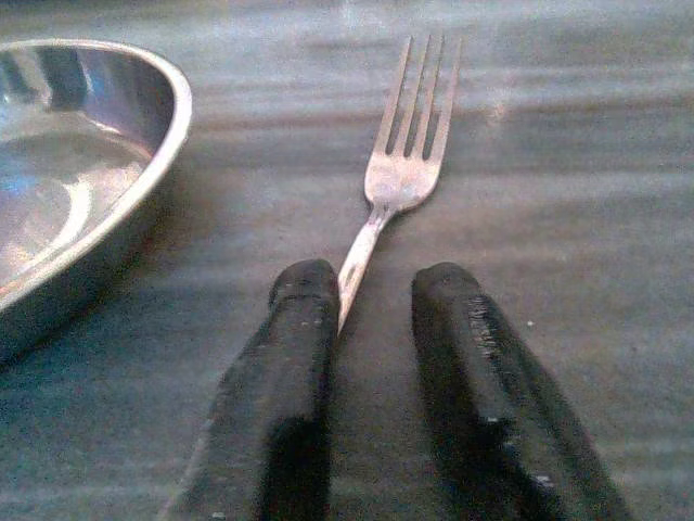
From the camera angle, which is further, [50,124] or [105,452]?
[50,124]

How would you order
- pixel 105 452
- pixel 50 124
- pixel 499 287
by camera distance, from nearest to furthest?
pixel 105 452 < pixel 499 287 < pixel 50 124

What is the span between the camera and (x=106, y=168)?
156mm

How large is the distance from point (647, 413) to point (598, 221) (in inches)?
2.26

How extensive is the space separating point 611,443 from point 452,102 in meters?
0.13

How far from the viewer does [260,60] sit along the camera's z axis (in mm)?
223

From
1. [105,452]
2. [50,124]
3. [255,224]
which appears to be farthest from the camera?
[50,124]

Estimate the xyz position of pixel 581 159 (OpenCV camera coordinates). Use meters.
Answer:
(0.079, -0.033, 0.148)

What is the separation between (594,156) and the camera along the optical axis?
14.8cm

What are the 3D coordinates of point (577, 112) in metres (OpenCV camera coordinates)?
(0.088, -0.055, 0.168)

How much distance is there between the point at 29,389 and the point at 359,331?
0.08 m

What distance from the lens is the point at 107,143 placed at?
0.16 meters

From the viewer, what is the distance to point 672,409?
0.291 feet

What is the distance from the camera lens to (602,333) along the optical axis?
0.10m

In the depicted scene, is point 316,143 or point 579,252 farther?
point 316,143

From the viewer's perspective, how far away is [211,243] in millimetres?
130

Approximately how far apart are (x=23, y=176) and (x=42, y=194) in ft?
0.04

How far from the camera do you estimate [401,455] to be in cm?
8.4

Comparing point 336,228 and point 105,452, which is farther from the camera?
point 336,228

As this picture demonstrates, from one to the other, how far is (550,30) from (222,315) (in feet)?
0.71

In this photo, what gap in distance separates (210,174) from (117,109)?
4.3 centimetres

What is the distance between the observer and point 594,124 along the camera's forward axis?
0.16m

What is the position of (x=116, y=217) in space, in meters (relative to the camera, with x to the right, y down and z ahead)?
(-0.053, -0.009, 0.102)
